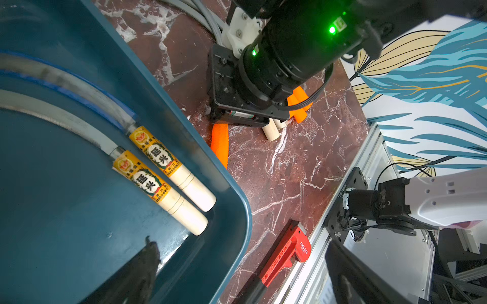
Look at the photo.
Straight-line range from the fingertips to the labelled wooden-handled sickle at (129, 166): 154 mm.
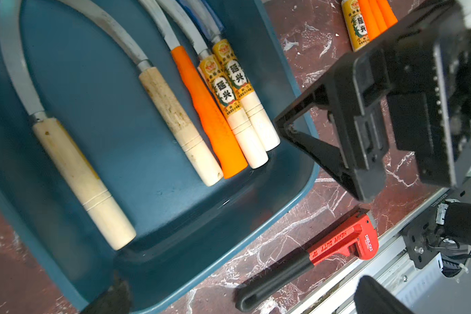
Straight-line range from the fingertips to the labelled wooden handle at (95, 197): 177 mm.
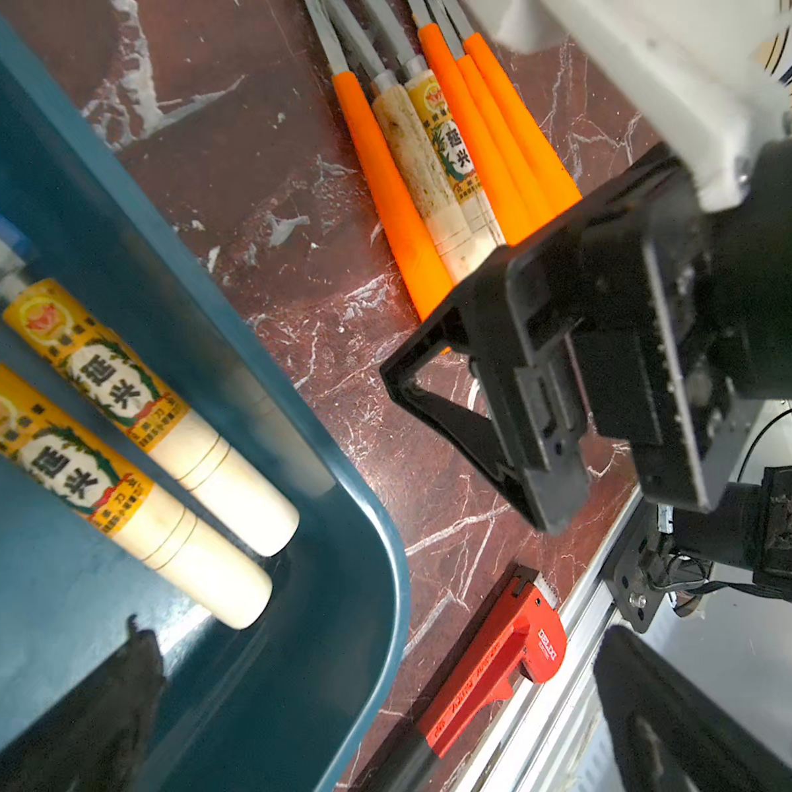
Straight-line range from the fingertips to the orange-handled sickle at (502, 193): 257 mm.
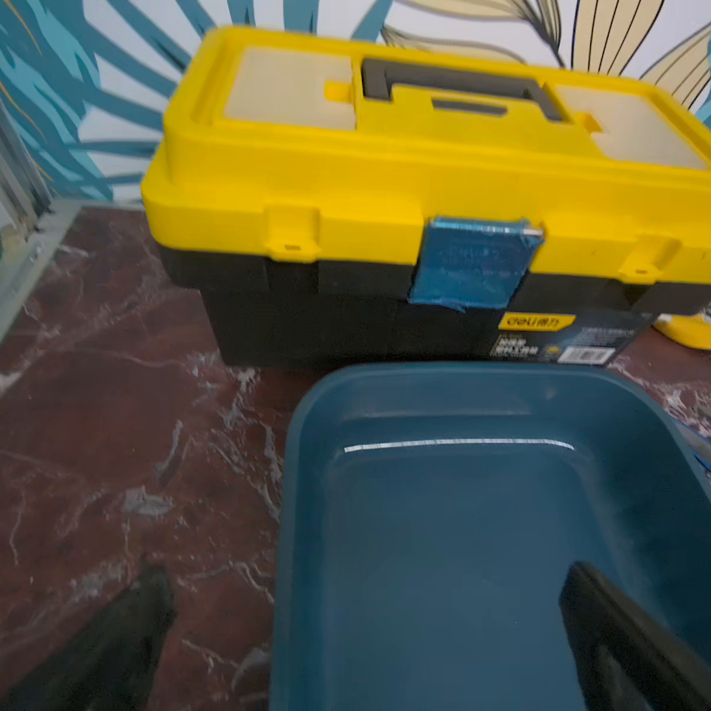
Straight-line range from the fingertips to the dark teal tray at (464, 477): 210 mm.
